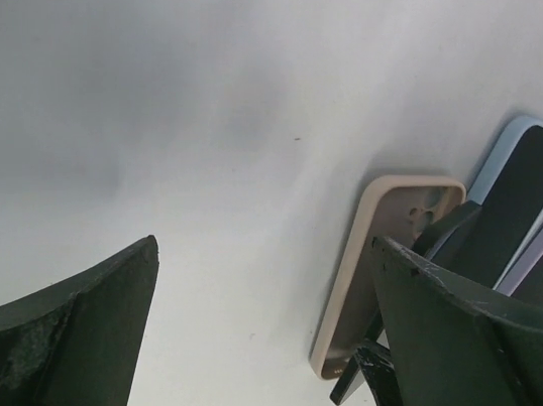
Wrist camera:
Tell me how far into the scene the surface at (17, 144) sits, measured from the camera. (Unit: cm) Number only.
14.4
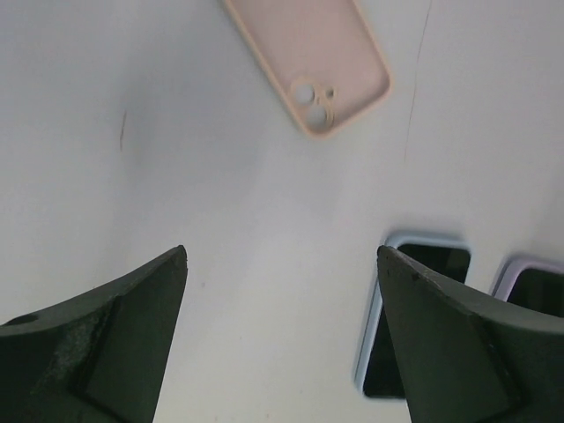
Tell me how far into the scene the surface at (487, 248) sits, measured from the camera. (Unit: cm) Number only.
29.5
